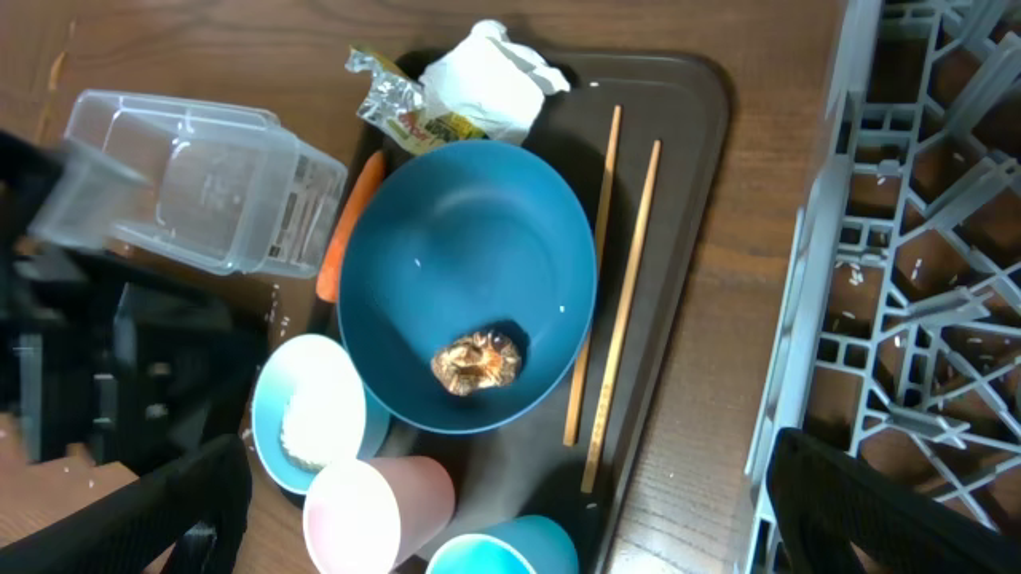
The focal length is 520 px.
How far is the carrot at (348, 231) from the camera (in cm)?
44.7
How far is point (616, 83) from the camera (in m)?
0.375
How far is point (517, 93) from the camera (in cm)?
37.8
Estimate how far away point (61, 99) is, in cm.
76.2
